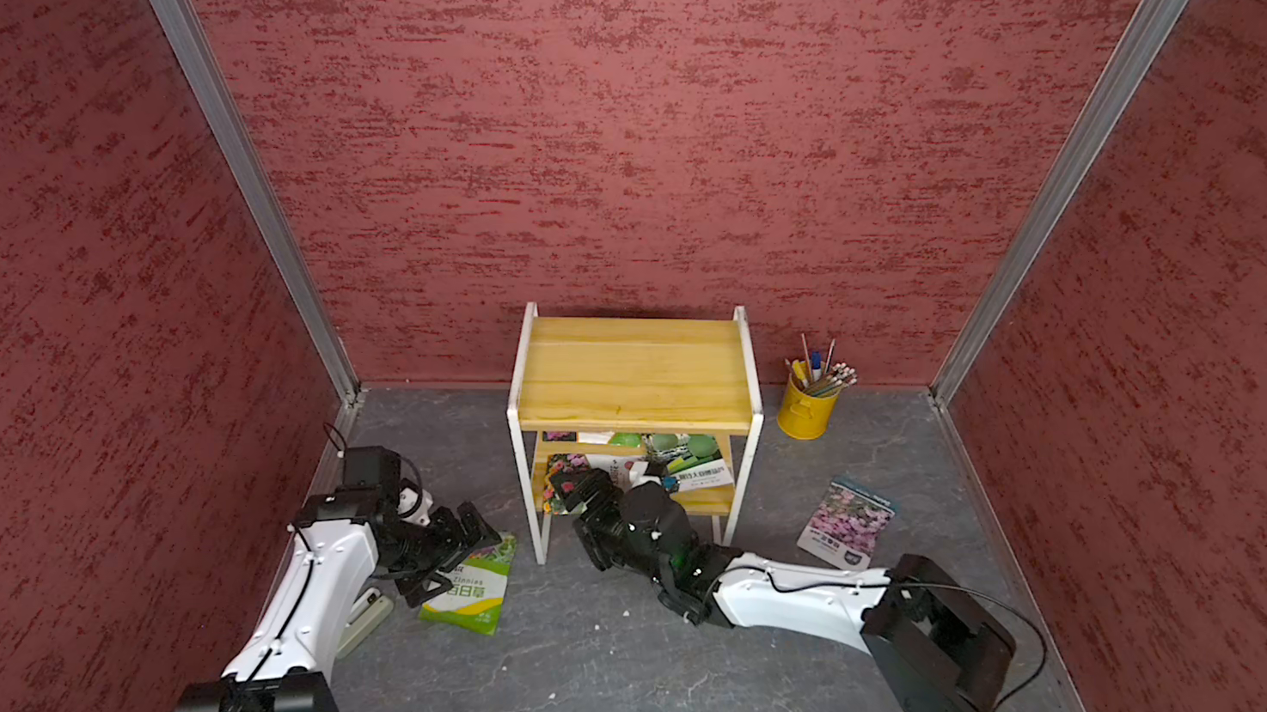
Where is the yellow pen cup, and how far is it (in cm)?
(808, 408), 108.8 cm
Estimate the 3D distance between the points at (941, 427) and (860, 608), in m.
0.847
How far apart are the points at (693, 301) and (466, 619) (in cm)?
65.7
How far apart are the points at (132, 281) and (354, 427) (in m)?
0.505
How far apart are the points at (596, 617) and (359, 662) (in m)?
0.342
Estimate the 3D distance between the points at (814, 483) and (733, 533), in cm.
28.0
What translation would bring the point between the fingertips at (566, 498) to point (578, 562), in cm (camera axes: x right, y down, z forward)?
0.8, 11.3, 13.0
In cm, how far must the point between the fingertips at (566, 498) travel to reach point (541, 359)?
19.4
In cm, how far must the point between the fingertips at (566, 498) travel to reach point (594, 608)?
19.6
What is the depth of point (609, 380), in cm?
77.6
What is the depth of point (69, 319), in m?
0.636
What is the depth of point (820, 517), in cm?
104.3
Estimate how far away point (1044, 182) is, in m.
0.938
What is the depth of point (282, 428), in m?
1.041
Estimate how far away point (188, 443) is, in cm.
80.7
